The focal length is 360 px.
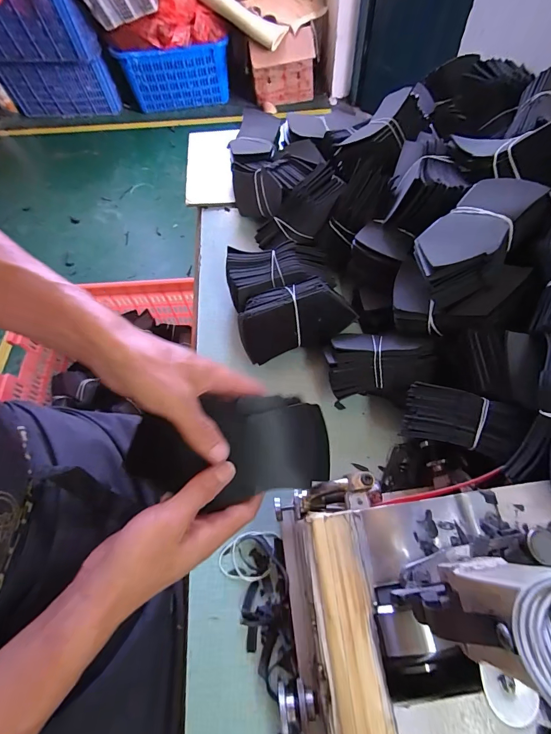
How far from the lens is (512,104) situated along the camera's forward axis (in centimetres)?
51.1

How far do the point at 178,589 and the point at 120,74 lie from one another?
2.529m

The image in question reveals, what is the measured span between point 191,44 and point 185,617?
238.3 centimetres

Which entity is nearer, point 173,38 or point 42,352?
point 42,352

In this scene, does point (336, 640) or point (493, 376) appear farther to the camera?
point (493, 376)

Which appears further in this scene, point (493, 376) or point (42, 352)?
point (42, 352)

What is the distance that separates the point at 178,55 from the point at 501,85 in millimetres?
1989

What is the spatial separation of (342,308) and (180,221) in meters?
1.560

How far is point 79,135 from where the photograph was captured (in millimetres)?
2090

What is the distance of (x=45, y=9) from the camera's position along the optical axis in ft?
5.585

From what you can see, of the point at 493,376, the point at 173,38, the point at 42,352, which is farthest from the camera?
the point at 173,38

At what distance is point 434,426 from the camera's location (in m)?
0.379

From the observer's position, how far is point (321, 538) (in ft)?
0.968

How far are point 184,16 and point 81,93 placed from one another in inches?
29.37

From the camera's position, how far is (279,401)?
0.315m

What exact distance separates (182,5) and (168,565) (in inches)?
94.10

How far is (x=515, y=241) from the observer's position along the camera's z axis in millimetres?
385

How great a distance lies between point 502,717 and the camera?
240 millimetres

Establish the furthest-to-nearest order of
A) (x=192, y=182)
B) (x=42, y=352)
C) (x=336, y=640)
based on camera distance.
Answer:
(x=42, y=352)
(x=192, y=182)
(x=336, y=640)

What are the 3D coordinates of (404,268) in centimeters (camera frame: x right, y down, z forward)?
(16.4, -12.5, 45.0)

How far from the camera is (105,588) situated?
25.0 centimetres

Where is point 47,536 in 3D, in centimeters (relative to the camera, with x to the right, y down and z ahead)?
(-19.5, 14.5, 32.8)

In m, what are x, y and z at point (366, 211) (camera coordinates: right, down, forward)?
(0.129, -0.219, 0.497)
